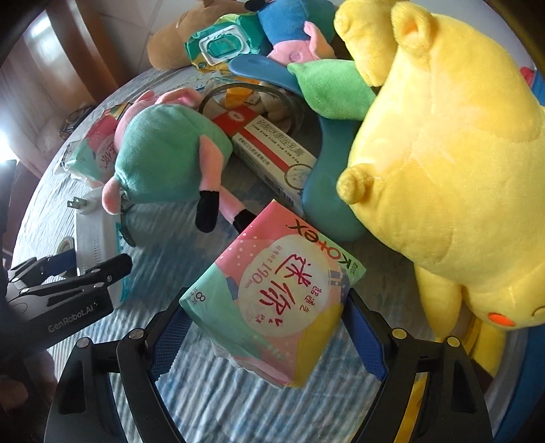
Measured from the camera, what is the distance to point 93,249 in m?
0.140

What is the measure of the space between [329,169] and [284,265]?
8.8cm

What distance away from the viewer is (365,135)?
9.8 centimetres

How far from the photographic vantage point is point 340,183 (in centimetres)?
9.9

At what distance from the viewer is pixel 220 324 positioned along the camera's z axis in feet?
0.275

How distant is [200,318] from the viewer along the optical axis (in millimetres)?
85

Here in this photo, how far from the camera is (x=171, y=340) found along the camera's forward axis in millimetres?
77

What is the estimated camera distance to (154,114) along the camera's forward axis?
0.128 m

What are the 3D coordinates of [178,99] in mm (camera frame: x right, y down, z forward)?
(-81, -121, 150)

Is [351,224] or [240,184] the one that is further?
[240,184]

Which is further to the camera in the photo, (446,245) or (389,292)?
(389,292)

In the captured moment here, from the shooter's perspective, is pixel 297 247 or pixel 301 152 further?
pixel 301 152

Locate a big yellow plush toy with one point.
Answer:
(443, 163)

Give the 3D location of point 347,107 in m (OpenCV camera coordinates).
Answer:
(0.066, -0.105, 0.144)

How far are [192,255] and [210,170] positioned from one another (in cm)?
7.4

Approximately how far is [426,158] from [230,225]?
0.150 m

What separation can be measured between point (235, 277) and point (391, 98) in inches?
4.62

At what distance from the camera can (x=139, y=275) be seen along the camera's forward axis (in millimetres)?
167
